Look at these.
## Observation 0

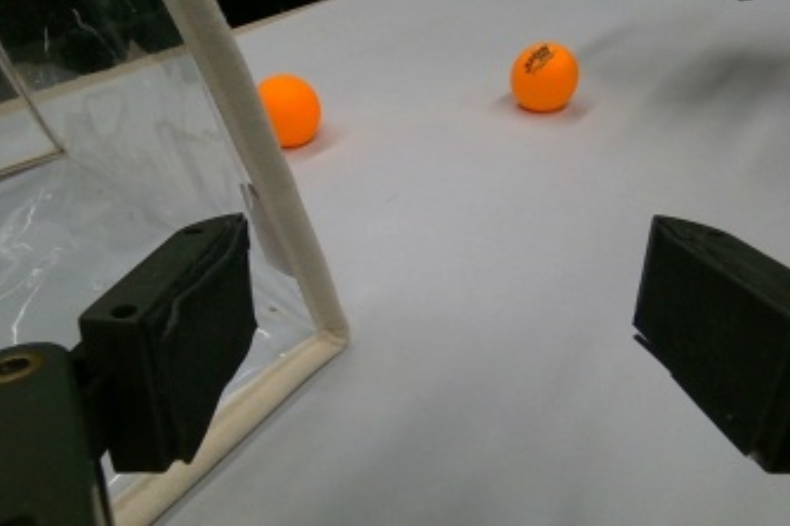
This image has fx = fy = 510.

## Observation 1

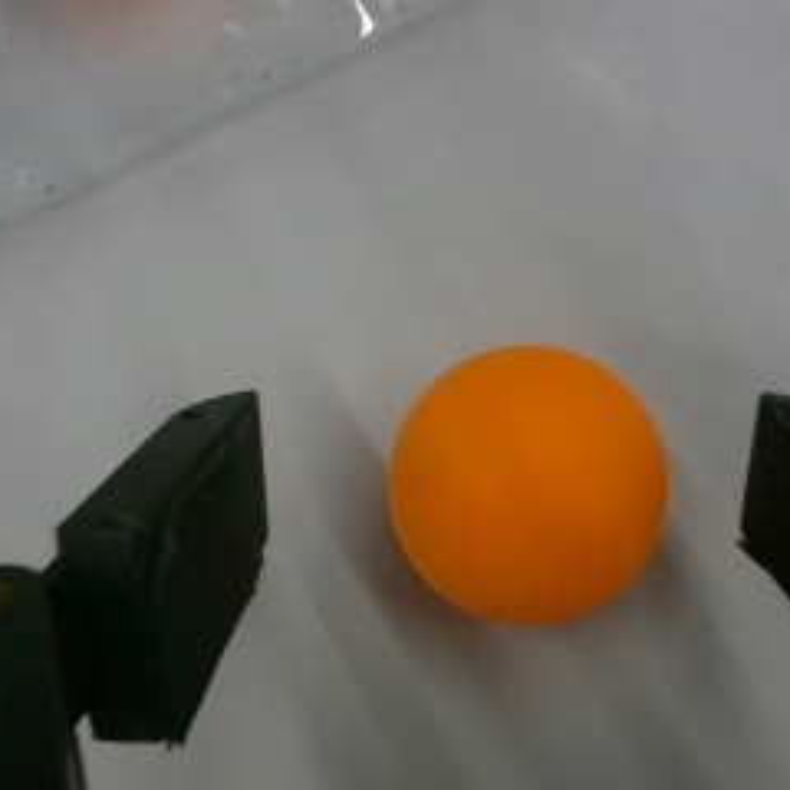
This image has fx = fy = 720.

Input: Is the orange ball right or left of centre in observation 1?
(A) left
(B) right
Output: B
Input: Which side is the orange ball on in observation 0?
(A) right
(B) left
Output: A
